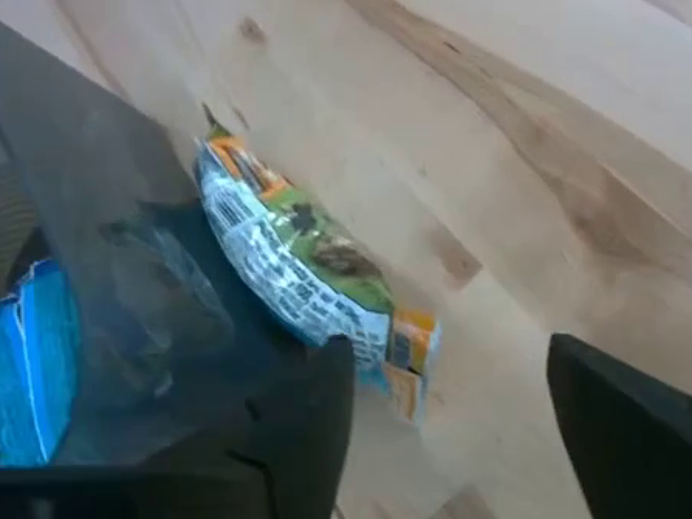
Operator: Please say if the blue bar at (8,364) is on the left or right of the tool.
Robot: Left.
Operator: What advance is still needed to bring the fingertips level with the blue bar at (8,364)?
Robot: 0.076m.
